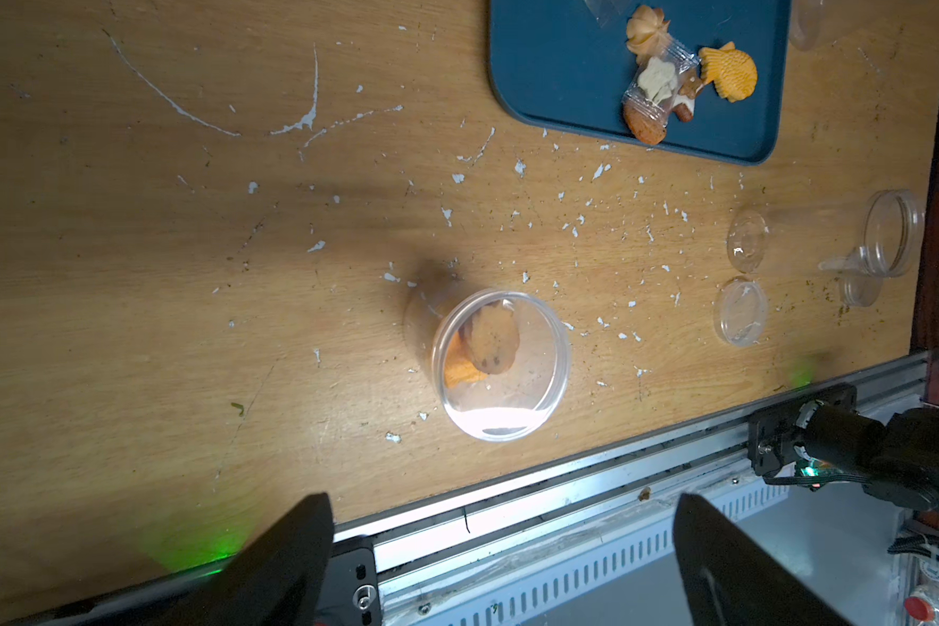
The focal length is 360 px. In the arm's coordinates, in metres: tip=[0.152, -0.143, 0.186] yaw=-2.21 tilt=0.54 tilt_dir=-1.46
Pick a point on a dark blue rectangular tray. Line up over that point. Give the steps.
Dark blue rectangular tray: pixel (564, 66)
Where the gripper would land: (395, 358)
Offset right in the image ≈ 0.130 m
Offset up in the image ≈ 0.207 m
Image right, in the arm's axes = (cos(yaw), sin(yaw)) = (cos(-2.21), sin(-2.21)) = (-0.597, -0.803)
Image up, in the arm's axes = (-sin(yaw), cos(yaw)) = (0.803, -0.597)
Move = offset right × image right + offset up × image up = 0.130 × (-0.597, -0.803) + 0.207 × (0.803, -0.597) = (0.089, -0.228) m
Target = tip + move = (0.152, -0.143) + (0.089, -0.228) = (0.241, -0.371) m
Length of the move = √(0.089² + (-0.228)²) = 0.245 m
Lined up already (within 0.02 m)? 0.245 ≥ 0.02, so no
